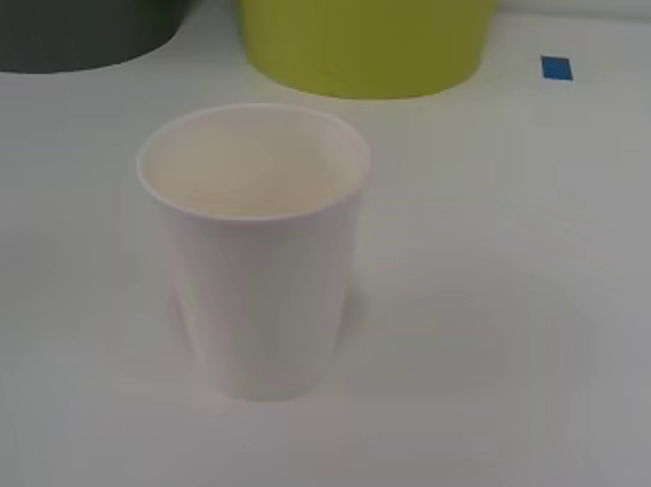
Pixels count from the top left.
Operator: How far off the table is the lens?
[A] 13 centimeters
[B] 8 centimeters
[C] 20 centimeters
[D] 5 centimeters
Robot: [C] 20 centimeters
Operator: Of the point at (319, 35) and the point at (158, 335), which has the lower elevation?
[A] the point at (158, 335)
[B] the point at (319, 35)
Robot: [A] the point at (158, 335)
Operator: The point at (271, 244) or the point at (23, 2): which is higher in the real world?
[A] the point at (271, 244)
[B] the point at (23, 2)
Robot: [A] the point at (271, 244)
